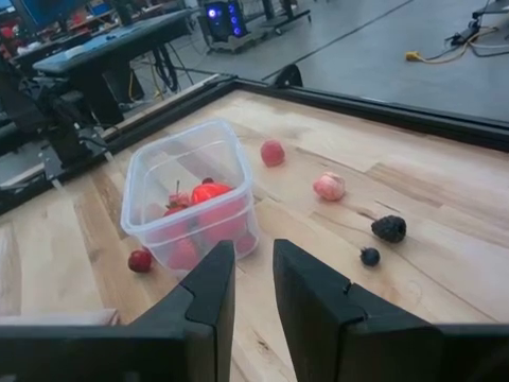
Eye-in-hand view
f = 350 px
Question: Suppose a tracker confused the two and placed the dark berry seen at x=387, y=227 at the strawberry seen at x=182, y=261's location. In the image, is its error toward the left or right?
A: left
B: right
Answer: A

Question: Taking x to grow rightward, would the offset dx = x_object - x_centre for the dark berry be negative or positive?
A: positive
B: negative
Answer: A

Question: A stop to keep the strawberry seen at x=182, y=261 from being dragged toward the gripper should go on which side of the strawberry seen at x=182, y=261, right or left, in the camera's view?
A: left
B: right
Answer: B

